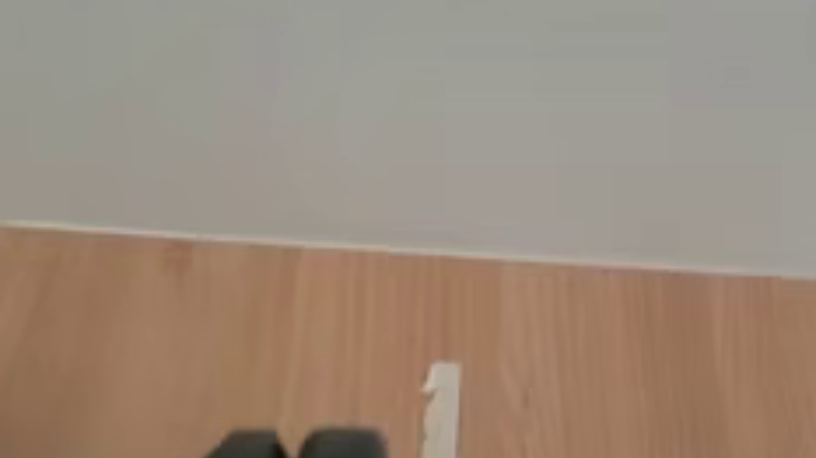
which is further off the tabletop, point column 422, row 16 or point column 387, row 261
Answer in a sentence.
Point column 422, row 16 is higher.
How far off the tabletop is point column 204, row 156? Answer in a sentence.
Its height is 43 mm.
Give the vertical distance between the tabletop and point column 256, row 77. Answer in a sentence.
It's 83 mm up.
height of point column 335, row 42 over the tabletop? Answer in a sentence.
Its height is 102 mm.
